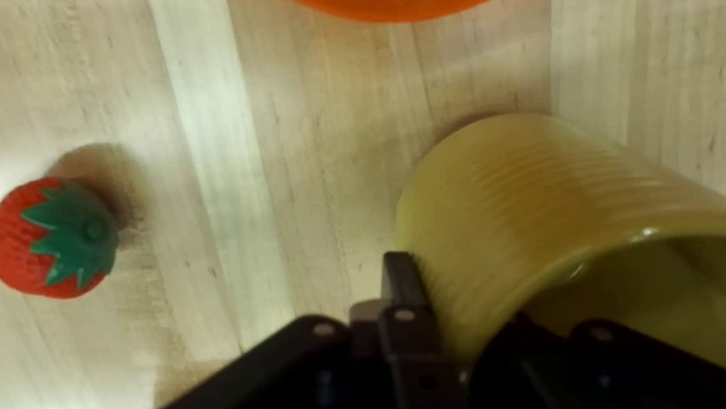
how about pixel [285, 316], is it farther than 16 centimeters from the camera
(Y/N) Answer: Y.
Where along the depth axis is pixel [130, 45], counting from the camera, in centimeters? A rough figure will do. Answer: Somewhere near 20 centimeters.
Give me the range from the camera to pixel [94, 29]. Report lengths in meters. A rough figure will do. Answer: Looks like 0.20 meters.
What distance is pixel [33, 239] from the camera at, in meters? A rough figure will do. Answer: Close to 0.18 meters.
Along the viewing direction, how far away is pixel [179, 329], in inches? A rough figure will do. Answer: Depth: 10 inches.
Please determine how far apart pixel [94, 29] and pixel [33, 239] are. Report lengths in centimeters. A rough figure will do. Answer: ~8 centimeters
